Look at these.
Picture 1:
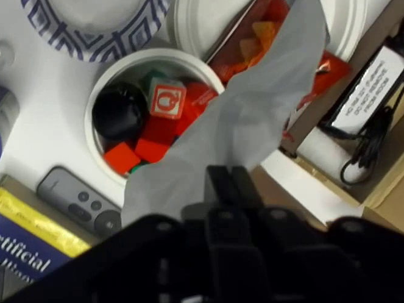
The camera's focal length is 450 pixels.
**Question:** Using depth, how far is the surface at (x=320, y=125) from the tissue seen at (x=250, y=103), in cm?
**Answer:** 39

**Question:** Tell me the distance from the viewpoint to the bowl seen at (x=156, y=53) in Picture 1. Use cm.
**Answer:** 44

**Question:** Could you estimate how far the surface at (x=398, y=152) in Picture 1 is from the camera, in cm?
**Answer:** 58

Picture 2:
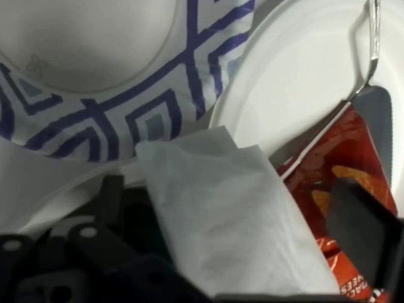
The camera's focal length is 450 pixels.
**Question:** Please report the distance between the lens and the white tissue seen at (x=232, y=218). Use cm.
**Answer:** 16

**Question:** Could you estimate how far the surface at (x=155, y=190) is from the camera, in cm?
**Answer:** 17

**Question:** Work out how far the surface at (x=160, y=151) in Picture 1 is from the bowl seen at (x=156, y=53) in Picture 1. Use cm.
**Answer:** 10

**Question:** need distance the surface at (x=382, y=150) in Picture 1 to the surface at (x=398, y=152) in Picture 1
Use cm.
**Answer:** 2

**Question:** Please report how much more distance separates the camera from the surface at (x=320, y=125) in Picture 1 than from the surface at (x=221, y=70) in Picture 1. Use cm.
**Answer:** 8

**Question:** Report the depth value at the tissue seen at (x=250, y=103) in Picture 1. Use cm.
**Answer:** 18

